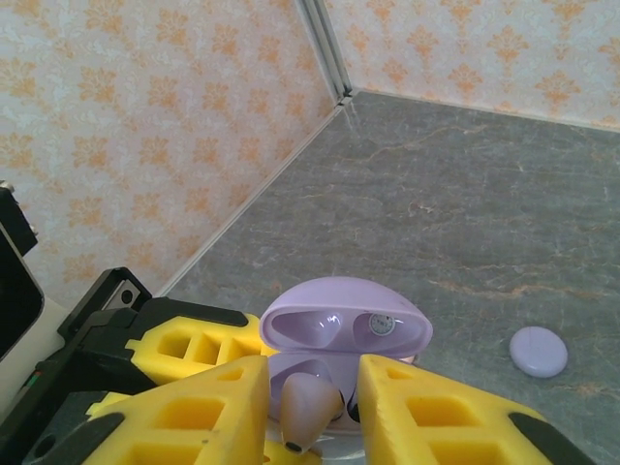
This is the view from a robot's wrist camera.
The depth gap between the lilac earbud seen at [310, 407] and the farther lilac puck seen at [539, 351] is 27.2 centimetres.
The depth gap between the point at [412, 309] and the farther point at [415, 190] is 47.1 centimetres.
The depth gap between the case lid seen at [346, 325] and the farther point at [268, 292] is 45.5 centimetres.
